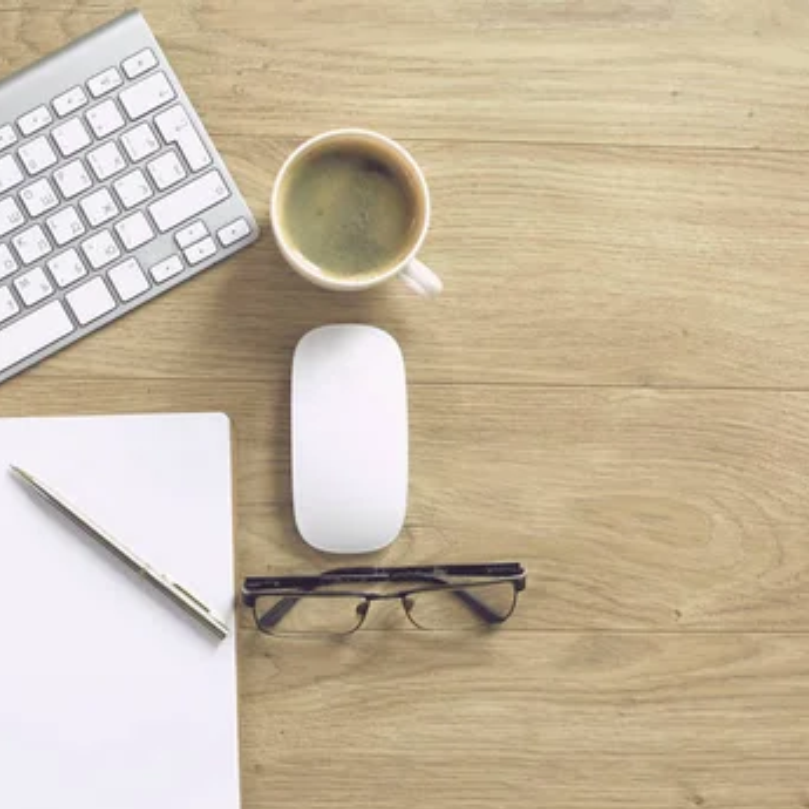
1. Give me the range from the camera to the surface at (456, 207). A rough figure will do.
1.13 metres
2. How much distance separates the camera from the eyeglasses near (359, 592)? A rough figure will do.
1.12 metres
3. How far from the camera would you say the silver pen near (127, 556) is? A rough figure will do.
1.10 metres
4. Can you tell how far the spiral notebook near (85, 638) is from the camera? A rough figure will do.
1.11 metres
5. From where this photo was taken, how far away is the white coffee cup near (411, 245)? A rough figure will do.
1.07 metres
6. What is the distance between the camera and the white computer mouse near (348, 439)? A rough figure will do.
1.09 metres
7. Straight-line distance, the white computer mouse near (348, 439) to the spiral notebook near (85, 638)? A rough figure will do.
0.17 metres
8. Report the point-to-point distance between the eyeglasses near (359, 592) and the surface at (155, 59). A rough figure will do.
0.29 metres
